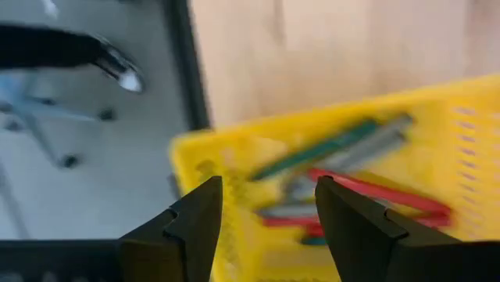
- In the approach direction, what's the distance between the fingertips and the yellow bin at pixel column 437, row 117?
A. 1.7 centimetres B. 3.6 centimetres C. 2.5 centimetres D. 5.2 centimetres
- B
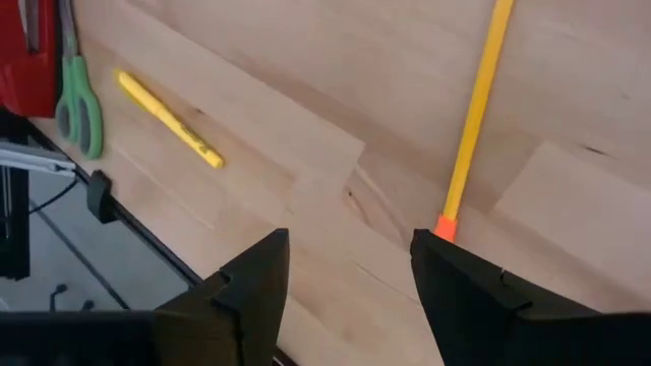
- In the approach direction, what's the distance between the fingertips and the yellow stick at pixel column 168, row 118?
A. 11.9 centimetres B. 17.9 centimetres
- B
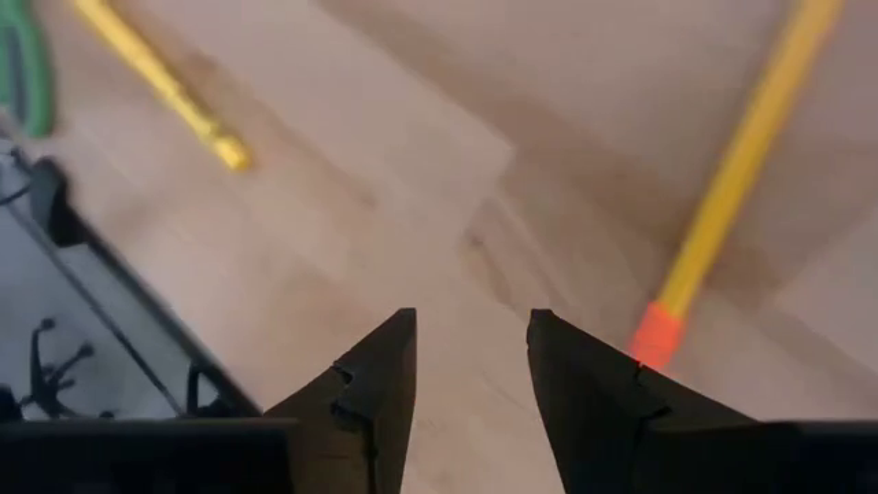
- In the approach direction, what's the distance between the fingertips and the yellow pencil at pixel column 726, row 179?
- 1.6 centimetres.
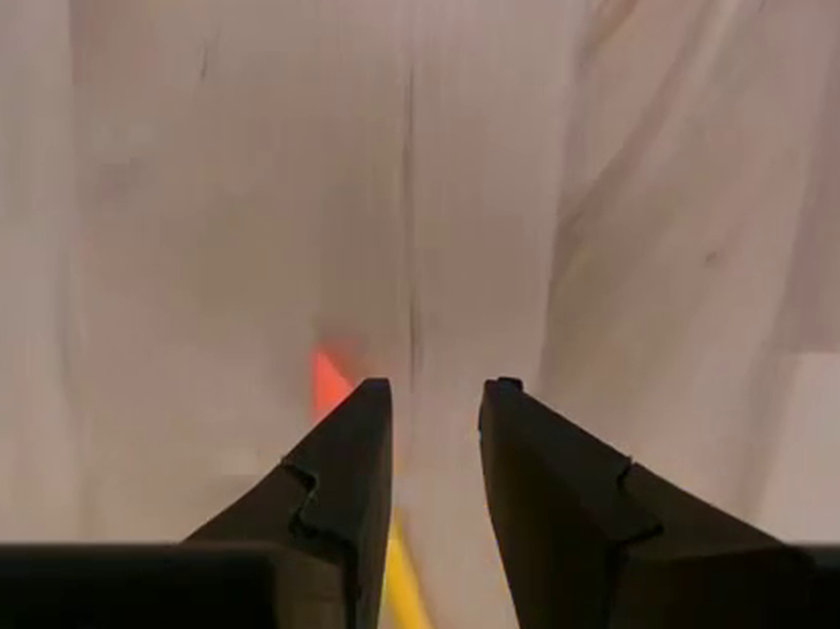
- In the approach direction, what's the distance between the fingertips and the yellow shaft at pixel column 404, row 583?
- 1.7 centimetres.
